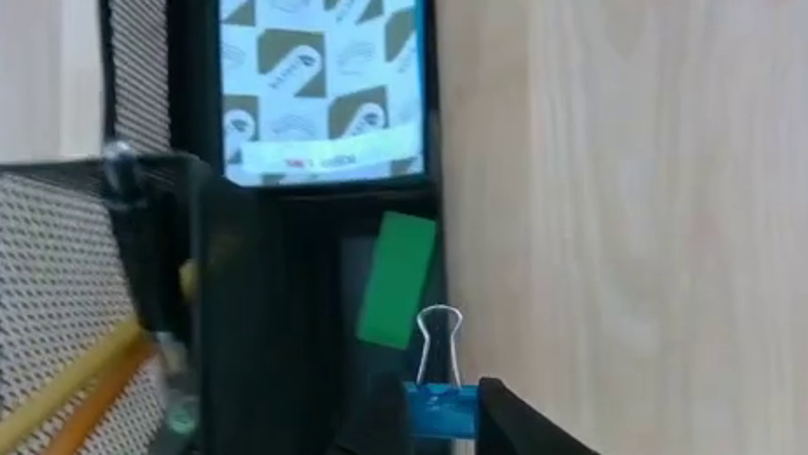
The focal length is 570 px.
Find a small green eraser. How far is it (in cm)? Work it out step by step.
Pixel: (404, 242)
Edges: (382, 343), (411, 215)
Size in the image = sqrt((411 - 382)^2 + (343 - 215)^2) = 131 px
Real size ≈ 4.7 cm
Depth = focal length * real size / size in the image = 570 * 4.7 / 131 = 20.5 cm
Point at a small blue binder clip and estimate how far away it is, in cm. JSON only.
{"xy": [443, 401], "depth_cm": 10.0}
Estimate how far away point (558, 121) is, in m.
0.207
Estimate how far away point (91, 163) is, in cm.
12.0
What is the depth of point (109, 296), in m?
0.157
